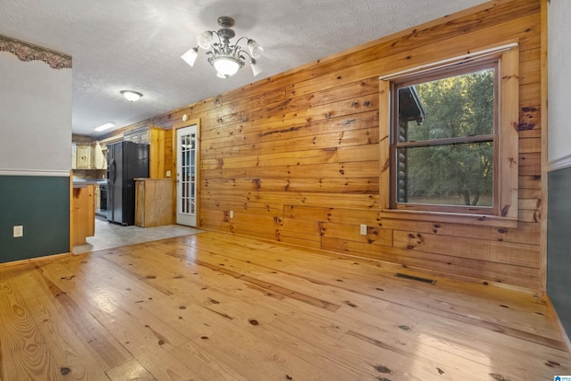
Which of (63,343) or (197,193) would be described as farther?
(197,193)

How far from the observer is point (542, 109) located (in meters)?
2.25

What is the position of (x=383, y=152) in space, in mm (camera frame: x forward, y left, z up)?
(2958, -972, 377)

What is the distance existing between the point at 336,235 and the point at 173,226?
3.29 metres

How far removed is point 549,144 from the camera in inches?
84.9

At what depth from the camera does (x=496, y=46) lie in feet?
7.94

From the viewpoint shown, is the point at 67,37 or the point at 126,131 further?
the point at 126,131

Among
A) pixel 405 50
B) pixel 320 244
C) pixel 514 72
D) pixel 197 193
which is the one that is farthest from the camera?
pixel 197 193

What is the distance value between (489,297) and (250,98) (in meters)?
3.61

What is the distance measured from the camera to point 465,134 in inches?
104

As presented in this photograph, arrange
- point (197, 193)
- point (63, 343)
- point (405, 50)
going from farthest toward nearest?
point (197, 193)
point (405, 50)
point (63, 343)

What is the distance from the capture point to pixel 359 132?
316 centimetres

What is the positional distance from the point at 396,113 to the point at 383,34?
0.79 m

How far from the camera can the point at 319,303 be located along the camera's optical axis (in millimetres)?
2159

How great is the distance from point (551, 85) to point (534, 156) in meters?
0.52

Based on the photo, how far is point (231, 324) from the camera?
6.11 feet

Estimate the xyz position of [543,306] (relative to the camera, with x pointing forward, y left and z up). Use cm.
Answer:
(211, -181, -81)

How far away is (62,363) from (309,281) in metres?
1.72

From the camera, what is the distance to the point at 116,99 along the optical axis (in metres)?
5.15

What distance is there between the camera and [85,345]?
163cm

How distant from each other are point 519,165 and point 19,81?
463 centimetres

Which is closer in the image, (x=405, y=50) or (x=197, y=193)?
(x=405, y=50)

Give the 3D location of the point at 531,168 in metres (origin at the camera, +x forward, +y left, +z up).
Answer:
(2.32, -1.89, 0.17)
